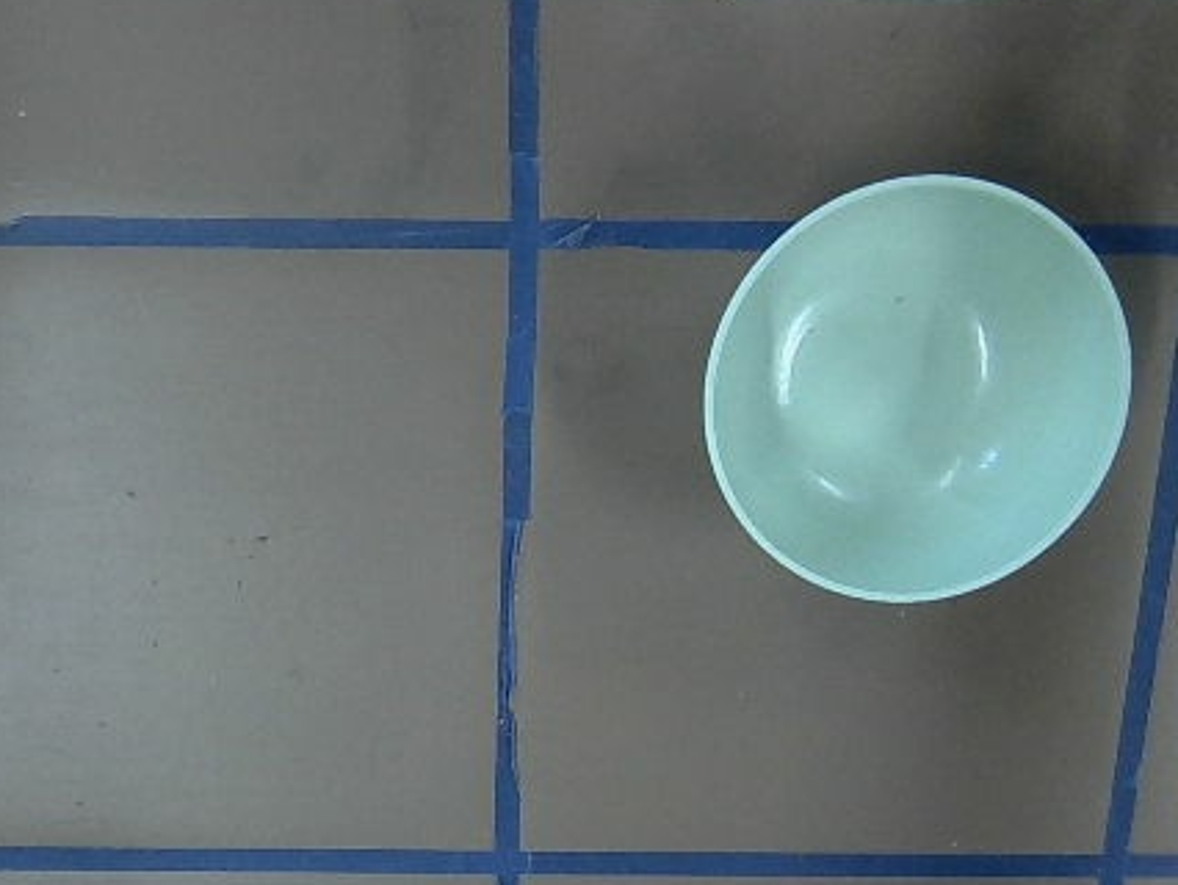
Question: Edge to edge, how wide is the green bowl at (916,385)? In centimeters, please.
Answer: approx. 13.4 centimeters

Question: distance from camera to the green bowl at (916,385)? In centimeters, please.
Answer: approx. 45.9 centimeters

